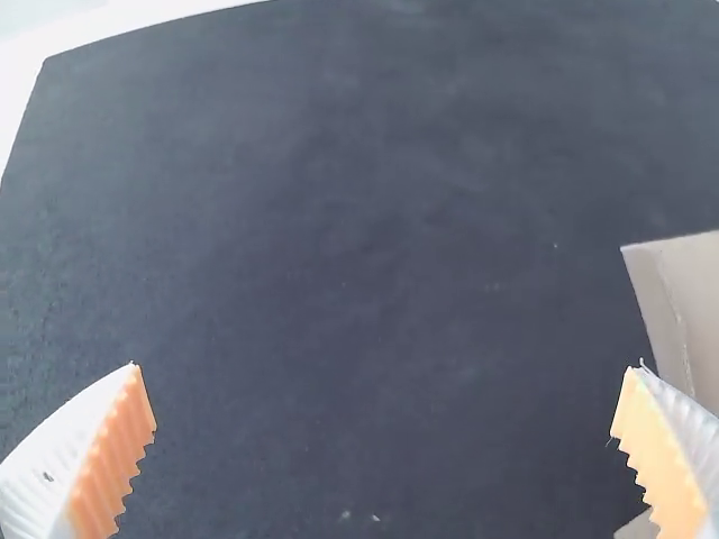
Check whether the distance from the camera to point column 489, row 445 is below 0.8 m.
yes
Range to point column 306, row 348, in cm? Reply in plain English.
The estimated depth of point column 306, row 348 from the camera is 39.6 cm.
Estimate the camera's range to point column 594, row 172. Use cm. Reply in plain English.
From the viewpoint of this photo, point column 594, row 172 is 49.9 cm away.
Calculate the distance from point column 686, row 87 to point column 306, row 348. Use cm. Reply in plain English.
The distance from point column 686, row 87 to point column 306, row 348 is 51.4 cm.
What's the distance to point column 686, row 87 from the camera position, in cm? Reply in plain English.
In this image, the depth of point column 686, row 87 is roughly 59.6 cm.
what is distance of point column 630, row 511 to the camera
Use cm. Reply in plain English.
From where the picture was taken, point column 630, row 511 is about 32.4 cm away.
